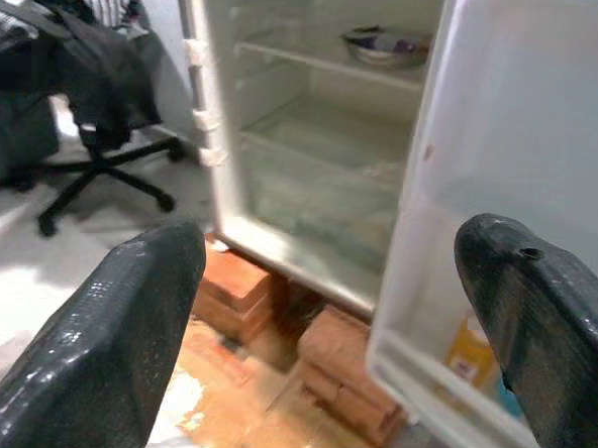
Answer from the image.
Q1. What's the depth of the metal bowl near (387, 46) in this frame?
a) 0.596 m
b) 1.251 m
A1. a

Q2. Along the viewing direction, how far away is the office chair near (94, 127)?
a) 0.462 m
b) 0.225 m
c) 0.946 m
A2. c

Q3. Measured from the camera, is the spot at (11, 316) farther than the spot at (539, 256)?
a) No
b) Yes
A3. b

Q4. how far away is the spot at (500, 322) from the camera in this shot
a) 0.082 m
b) 0.171 m
A4. a

Q5. How far do you reckon the spot at (539, 256) is from the metal bowl near (387, 46)?
a) 0.299 m
b) 0.150 m
c) 0.076 m
d) 0.596 m
A5. d

Q6. Depth reading at the spot at (525, 30)?
a) 0.185 m
b) 0.294 m
A6. b

Q7. Need to know if the spot at (460, 124) is further from the camera than the spot at (144, 16).
a) No
b) Yes
A7. a

Q8. Give me the direct distance from the office chair near (94, 127) to the spot at (11, 316).
a) 0.502 m
b) 0.287 m
c) 0.878 m
A8. a

